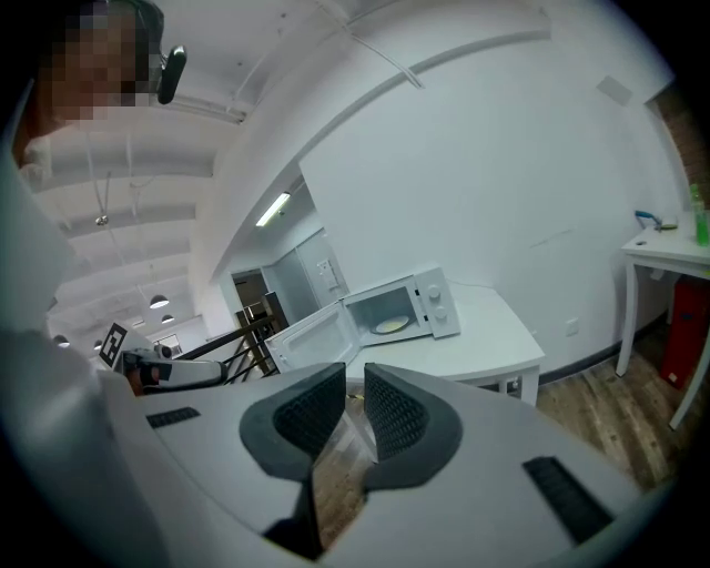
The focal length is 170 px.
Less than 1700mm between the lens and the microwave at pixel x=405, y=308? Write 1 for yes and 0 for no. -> 1
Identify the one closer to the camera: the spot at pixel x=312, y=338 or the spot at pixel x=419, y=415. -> spot at pixel x=419, y=415
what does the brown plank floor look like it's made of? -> wood or wood-look laminate
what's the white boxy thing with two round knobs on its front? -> a microwave
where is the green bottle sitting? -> It's on the white table at the right side of the view.
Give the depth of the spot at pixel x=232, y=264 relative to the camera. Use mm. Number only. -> 3572
